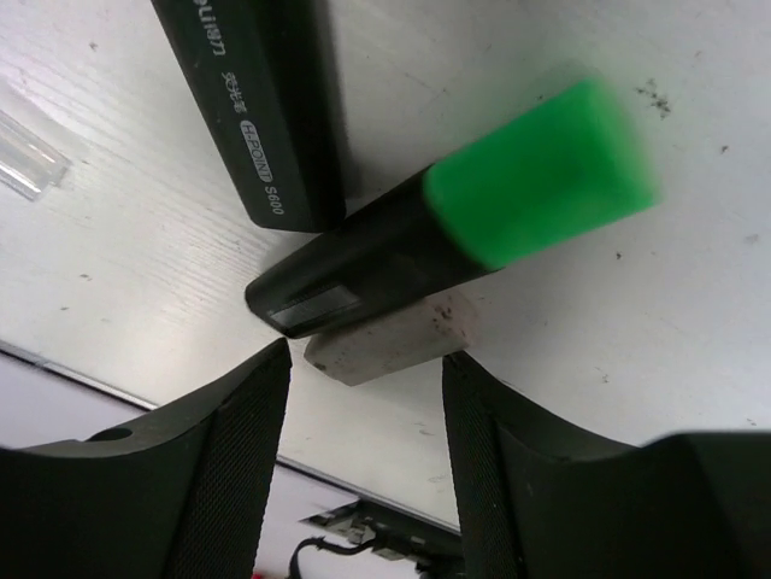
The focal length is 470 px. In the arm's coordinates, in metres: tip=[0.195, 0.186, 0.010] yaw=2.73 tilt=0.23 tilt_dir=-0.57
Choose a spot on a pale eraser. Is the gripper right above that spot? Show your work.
Pale eraser: pixel (404, 331)
Spot straight below the gripper: (365, 349)
Offset right in the image ≈ 0.013 m
Offset up in the image ≈ 0.021 m
Image right, in the arm's axes = (cos(yaw), sin(yaw)) = (cos(2.73), sin(2.73)) = (-0.916, 0.400)
Image up, in the arm's axes = (-sin(yaw), cos(yaw)) = (-0.400, -0.916)
Move = offset right × image right + offset up × image up = 0.013 × (-0.916, 0.400) + 0.021 × (-0.400, -0.916) = (-0.020, -0.014) m
Goal = tip + move = (0.195, 0.186) + (-0.020, -0.014) = (0.175, 0.172) m
Length of the move = √((-0.020)² + (-0.014)²) = 0.024 m
Lined up (within 0.02 m)? 0.024 ≥ 0.02, so no
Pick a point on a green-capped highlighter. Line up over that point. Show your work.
Green-capped highlighter: pixel (458, 241)
Spot straight below the gripper: (365, 349)
Offset right in the image ≈ 0.024 m
Offset up in the image ≈ 0.061 m
Image right, in the arm's axes = (cos(yaw), sin(yaw)) = (cos(2.73), sin(2.73)) = (-0.916, 0.400)
Image up, in the arm's axes = (-sin(yaw), cos(yaw)) = (-0.400, -0.916)
Move = offset right × image right + offset up × image up = 0.024 × (-0.916, 0.400) + 0.061 × (-0.400, -0.916) = (-0.046, -0.046) m
Goal = tip + move = (0.195, 0.186) + (-0.046, -0.046) = (0.149, 0.140) m
Length of the move = √((-0.046)² + (-0.046)²) = 0.065 m
Already lined up (within 0.02 m)? 0.065 ≥ 0.02, so no
